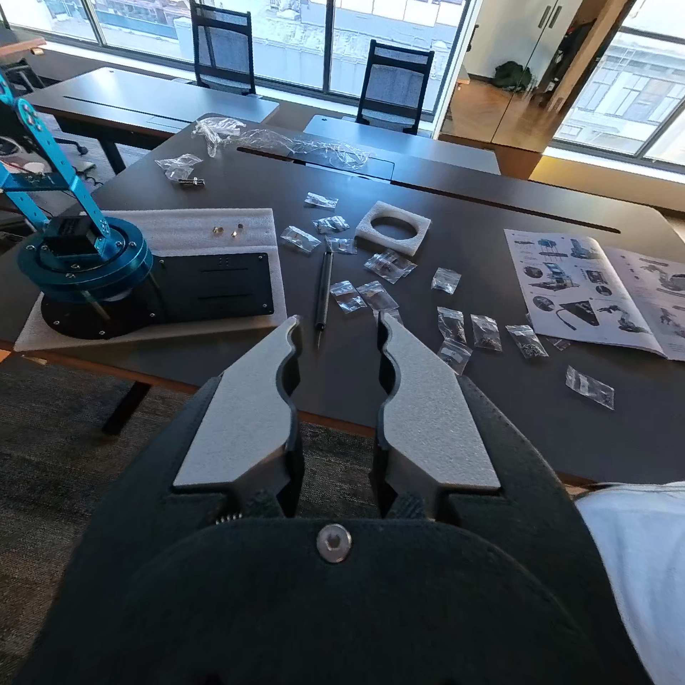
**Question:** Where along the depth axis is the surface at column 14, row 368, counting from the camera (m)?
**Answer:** 1.38

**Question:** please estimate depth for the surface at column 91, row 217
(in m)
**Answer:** 0.31

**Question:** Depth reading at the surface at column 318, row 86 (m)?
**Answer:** 3.05

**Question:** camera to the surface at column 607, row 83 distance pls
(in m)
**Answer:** 2.64

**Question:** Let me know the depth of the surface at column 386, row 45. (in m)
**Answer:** 1.95

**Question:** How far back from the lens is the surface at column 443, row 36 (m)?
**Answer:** 2.61

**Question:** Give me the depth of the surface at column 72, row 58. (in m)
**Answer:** 2.89

